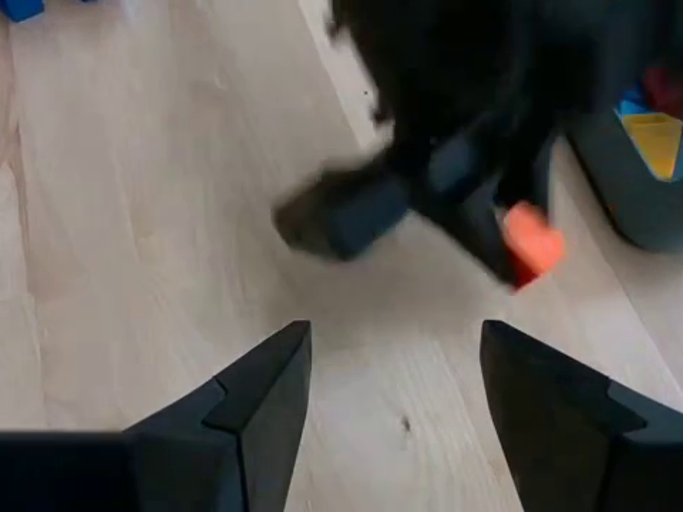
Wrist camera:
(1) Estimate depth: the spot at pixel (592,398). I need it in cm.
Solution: 6.6 centimeters.
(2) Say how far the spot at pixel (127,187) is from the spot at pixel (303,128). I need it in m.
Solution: 0.112 meters.
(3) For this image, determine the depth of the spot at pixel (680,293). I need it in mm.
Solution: 303 millimeters.
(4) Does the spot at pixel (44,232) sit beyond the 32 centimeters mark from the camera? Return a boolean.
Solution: False
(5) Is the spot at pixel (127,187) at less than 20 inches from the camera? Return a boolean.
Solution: True
